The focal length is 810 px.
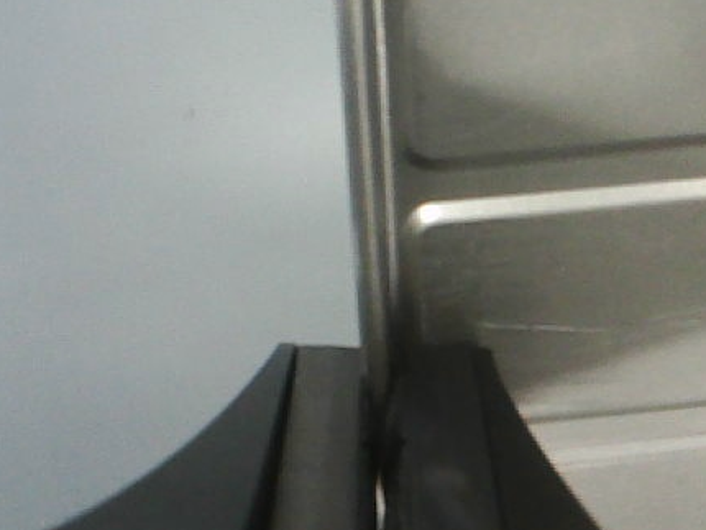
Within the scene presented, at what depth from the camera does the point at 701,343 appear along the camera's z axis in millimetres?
131

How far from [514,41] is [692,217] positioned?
0.126ft

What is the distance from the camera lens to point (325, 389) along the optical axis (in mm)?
103

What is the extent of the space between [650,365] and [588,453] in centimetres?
1.9

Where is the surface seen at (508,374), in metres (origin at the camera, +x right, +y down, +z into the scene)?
(0.025, 0.017, 0.130)

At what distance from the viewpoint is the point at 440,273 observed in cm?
11.9

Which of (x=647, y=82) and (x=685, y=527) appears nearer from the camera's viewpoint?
(x=647, y=82)

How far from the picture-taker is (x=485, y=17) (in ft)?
0.357

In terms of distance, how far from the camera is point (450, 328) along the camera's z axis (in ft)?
0.402

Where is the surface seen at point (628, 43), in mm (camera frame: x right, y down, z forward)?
(39, -31, 113)

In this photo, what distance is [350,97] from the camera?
0.105 metres

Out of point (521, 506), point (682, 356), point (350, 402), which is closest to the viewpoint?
point (521, 506)

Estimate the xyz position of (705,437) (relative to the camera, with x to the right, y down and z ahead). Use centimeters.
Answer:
(6.0, 2.9, 14.0)

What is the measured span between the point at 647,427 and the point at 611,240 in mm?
37

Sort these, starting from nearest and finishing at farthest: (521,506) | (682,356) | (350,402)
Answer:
(521,506) → (350,402) → (682,356)

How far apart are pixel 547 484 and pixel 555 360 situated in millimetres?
51

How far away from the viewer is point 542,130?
0.382ft

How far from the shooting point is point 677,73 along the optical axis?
11.5cm

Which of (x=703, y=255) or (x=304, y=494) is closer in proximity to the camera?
(x=304, y=494)

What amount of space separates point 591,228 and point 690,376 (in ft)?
0.110

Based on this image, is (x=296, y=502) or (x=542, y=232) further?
(x=542, y=232)

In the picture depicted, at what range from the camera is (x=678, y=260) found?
0.405 ft

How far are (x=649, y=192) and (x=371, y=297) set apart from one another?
45 mm
